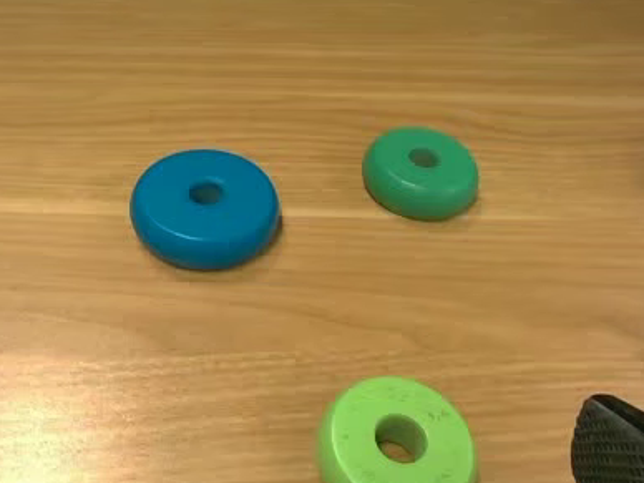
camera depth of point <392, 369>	26.0 centimetres.
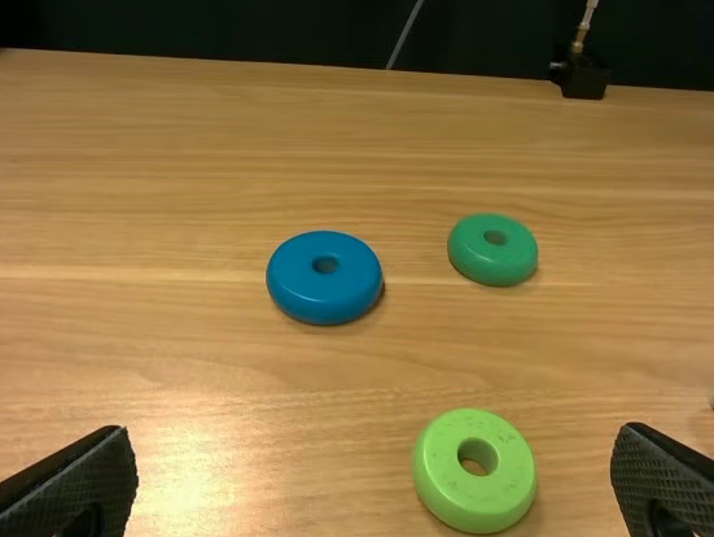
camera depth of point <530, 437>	23.7 centimetres.
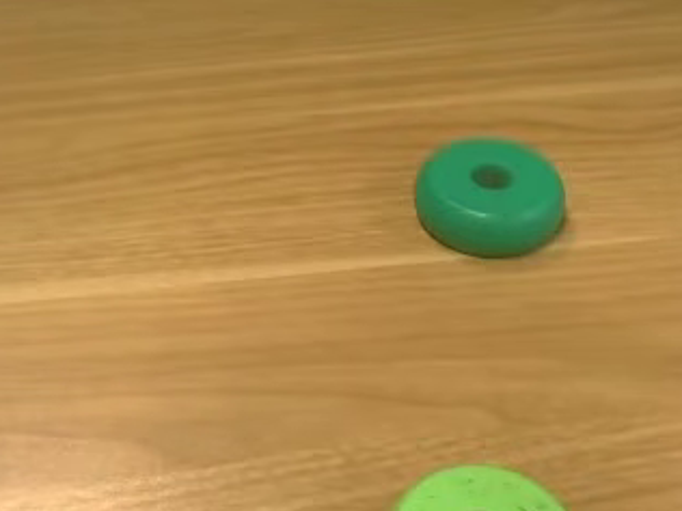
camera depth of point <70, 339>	28.6 centimetres.
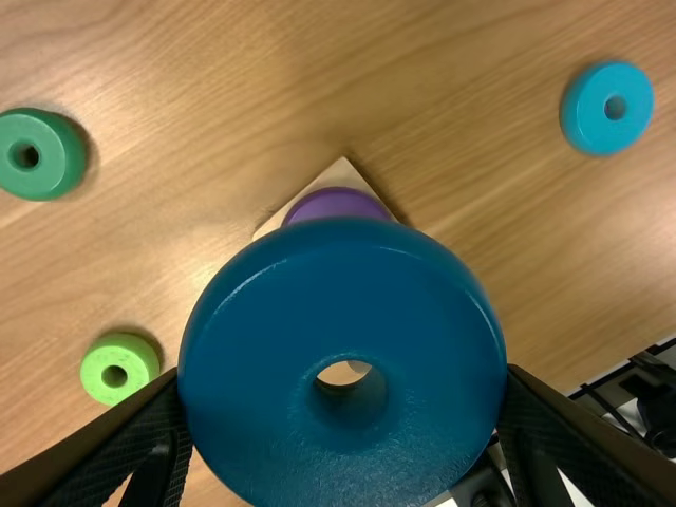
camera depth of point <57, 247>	28.7 centimetres.
